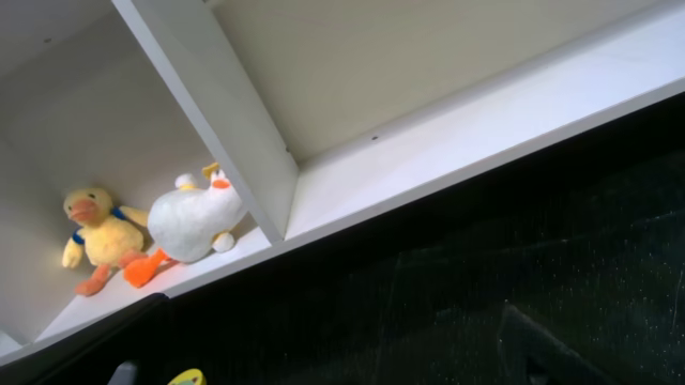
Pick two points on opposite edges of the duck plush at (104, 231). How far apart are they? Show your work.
Actual span ≈ 12.6 cm
Opposite edges: (103, 285), (105, 191)
Span in pixels = √((105 − 103)² + (285 − 191)²) = 94 px
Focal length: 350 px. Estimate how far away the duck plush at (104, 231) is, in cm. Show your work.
Distance from the camera = focal length × actual span / span in pixels = 350 × 12.6 / 94 = 46.9 cm
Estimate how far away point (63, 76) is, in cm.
42.0
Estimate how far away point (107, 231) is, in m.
0.456
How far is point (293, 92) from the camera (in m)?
0.475
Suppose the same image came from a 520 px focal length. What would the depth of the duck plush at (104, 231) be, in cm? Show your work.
Distance from the camera = focal length × actual span / span in pixels = 520 × 12.6 / 94 = 69.7 cm
